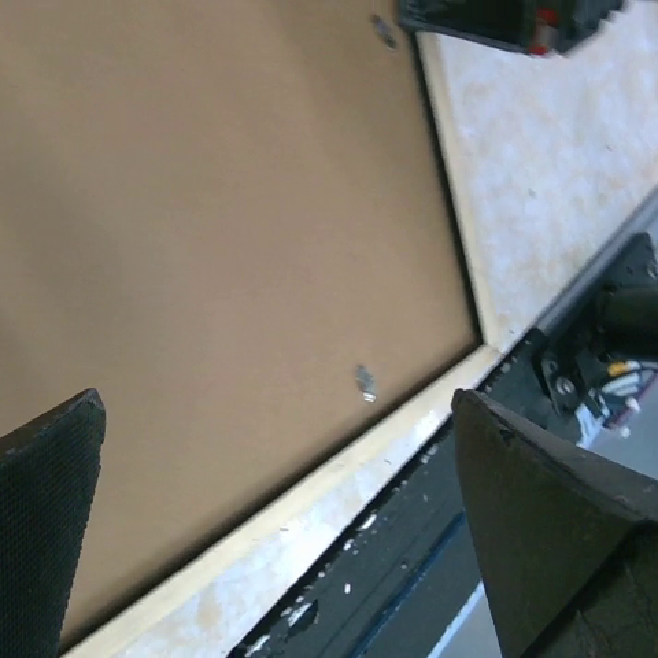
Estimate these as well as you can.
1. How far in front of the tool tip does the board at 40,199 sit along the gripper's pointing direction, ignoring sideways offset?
10.8 cm
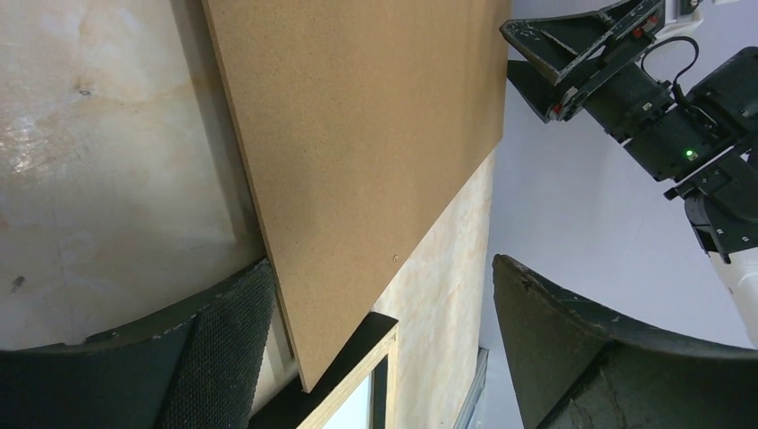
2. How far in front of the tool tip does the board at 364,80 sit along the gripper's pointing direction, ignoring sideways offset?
9.0 cm
